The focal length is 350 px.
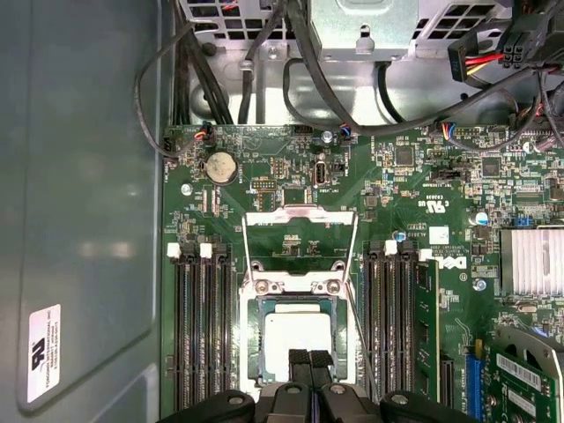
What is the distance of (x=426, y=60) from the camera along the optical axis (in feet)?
0.82

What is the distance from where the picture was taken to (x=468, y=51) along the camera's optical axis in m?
0.20

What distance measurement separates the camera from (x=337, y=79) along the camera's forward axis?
25.2 centimetres

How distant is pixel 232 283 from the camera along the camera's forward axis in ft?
0.76

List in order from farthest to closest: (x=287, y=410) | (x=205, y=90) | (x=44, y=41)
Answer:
(x=205, y=90) → (x=44, y=41) → (x=287, y=410)

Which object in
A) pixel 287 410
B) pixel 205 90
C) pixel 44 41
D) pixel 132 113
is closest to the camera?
pixel 287 410

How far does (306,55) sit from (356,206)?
0.342 feet

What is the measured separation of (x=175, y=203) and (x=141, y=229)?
0.03 meters

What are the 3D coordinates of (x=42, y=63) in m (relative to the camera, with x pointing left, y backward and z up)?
(0.084, -0.122, 0.054)

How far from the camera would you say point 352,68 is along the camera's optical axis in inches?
9.91

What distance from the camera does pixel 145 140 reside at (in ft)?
0.70

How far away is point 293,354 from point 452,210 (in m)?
0.15

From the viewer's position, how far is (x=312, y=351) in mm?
148

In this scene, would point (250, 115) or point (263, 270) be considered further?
point (250, 115)

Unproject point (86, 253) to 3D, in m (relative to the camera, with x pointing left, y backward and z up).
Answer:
(0.085, -0.150, -0.016)

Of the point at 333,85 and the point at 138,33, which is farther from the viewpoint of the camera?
the point at 333,85

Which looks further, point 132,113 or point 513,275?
point 513,275

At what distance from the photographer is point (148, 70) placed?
0.21 meters

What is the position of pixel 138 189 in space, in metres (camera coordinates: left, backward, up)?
(0.084, -0.204, 0.016)

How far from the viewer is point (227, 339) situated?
0.750 ft

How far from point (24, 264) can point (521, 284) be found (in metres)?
0.26

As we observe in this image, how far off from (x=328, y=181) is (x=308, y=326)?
9.6 centimetres

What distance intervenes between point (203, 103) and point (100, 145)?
0.11 m
